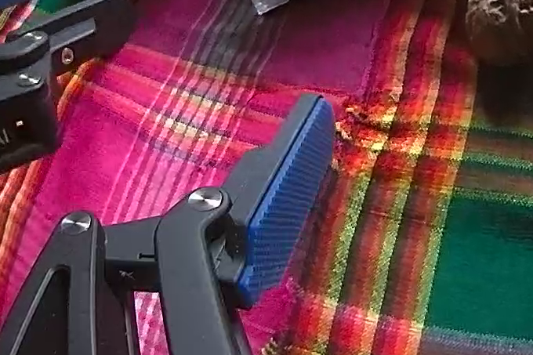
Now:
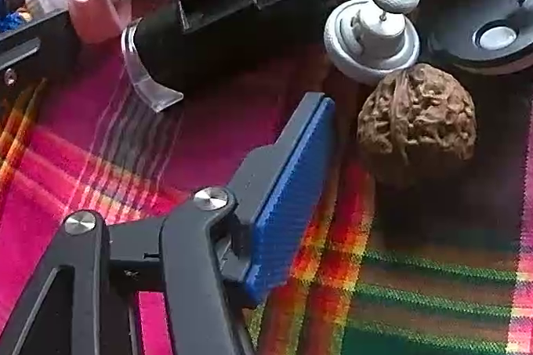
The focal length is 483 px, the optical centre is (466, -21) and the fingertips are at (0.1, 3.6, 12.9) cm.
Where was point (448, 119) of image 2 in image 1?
out of view
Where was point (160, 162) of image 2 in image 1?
[260, 59]
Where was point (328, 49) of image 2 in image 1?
out of view
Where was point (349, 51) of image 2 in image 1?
out of view
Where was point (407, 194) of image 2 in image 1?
[509, 70]
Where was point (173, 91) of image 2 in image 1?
out of view
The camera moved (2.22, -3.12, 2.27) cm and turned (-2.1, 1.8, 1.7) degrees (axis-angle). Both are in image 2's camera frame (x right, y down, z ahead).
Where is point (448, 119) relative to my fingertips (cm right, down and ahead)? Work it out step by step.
Match in image 1: out of view, so can't triangulate
Depth ≈ 10.1 cm
Right of the camera = (x − centre x) × depth ÷ focal length = (448 − 466) × 10.1 ÷ 483 = -0.4 cm
Down from the camera = (y − centre y) × depth ÷ focal length = (119 − (-21)) × 10.1 ÷ 483 = 2.9 cm
Offset = (right, down, depth) − fingertips = (-0.4, 2.9, 10.1) − (0.1, 3.6, 12.9) = (-0.5, -0.7, -2.8) cm
Would the fingertips close on that exact spot? maybe
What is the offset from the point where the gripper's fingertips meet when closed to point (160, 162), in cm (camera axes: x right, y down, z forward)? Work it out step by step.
Match in image 1: (260, 59)
Lens distortion: too large to triangulate
Depth ≈ 11.1 cm
Right of the camera ≈ -8.8 cm
Down from the camera ≈ 5.3 cm
Offset = (right, down, depth) − fingertips = (-8.8, 5.3, 11.1) − (0.1, 3.6, 12.9) = (-8.9, 1.7, -1.8) cm
Would the fingertips close on that exact spot? no
